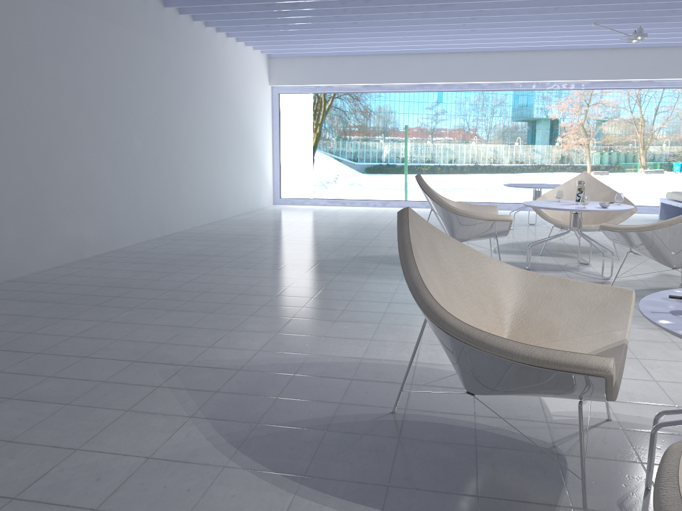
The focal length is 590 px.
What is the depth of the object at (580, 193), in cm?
467.3
